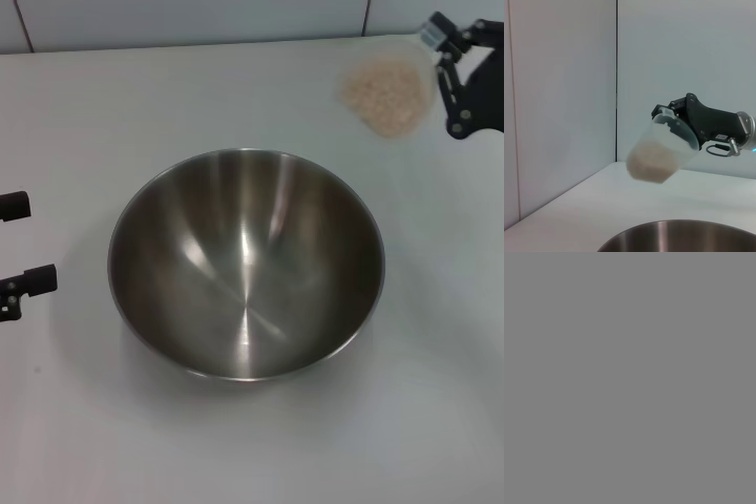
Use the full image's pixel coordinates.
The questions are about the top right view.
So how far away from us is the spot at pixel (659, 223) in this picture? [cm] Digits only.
41.9

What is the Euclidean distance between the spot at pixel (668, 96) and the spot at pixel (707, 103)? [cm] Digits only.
10.5

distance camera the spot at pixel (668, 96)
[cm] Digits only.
89.1

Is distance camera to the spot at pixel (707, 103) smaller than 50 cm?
nope

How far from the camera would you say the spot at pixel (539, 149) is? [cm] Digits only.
65.2

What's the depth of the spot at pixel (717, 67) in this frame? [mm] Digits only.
828

